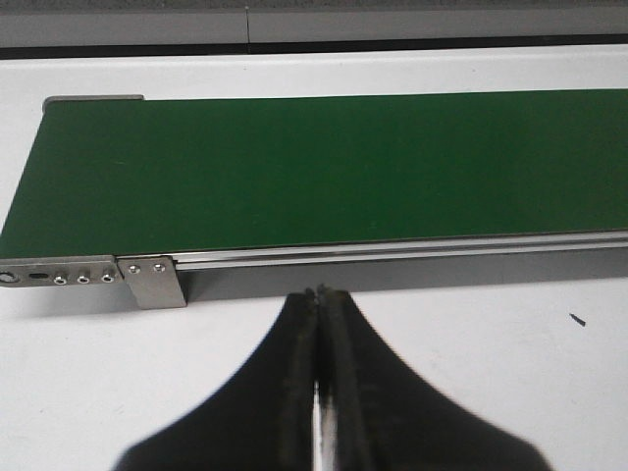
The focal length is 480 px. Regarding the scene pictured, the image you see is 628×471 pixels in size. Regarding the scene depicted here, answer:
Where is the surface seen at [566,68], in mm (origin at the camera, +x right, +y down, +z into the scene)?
(294, -170, 567)

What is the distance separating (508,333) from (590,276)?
0.314ft

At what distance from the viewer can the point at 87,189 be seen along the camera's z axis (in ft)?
1.111

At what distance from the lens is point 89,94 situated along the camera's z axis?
0.499 meters

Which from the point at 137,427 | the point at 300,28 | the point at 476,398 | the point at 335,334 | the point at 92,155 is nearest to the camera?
the point at 335,334

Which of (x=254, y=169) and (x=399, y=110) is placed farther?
(x=399, y=110)

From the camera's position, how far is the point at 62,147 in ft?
1.185

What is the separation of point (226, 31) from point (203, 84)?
72 millimetres

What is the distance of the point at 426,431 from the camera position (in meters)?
0.061

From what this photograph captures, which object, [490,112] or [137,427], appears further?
[490,112]

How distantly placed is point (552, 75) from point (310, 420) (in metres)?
0.588

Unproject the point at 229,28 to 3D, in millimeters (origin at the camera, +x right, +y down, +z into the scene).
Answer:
(-95, -205, 537)

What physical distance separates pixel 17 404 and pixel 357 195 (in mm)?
265

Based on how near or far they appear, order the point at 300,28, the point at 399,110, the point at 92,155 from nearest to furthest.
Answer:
1. the point at 92,155
2. the point at 399,110
3. the point at 300,28

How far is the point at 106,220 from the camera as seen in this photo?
1.061ft

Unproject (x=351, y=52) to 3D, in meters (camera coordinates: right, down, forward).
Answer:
(0.044, -0.190, 0.570)

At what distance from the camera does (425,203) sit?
1.131 ft

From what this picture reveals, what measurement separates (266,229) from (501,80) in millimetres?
367

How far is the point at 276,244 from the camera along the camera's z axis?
0.318 metres

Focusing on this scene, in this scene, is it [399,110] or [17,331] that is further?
[399,110]

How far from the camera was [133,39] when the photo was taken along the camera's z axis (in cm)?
53.7

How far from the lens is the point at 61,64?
52.6cm

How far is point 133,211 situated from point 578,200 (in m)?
0.316
